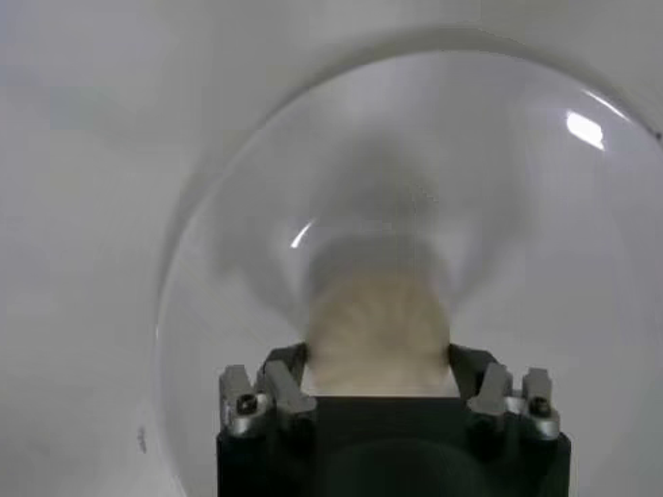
> Judging from the image, how far is the point at (297, 187) from the plate at pixel (569, 272)? Give it in cm. No need to be exact.
roughly 17 cm
> The plate at pixel (569, 272) — depth? Give it in cm. No need to be exact.
roughly 25 cm
> Is the camera closer to the point at (498, 30) than to the point at (442, 424)?
nope
> Quick check: how far is the point at (92, 332) from the point at (498, 30)? Give it in cm. No need to be exact.
roughly 28 cm
> How far apart are the point at (442, 424) and the point at (282, 312) in real space, point to point? Give it in cm. No need to be exact.
roughly 12 cm
> What's the range from the camera to the point at (297, 187)? Give it in cm. No need to be exact.
roughly 24 cm
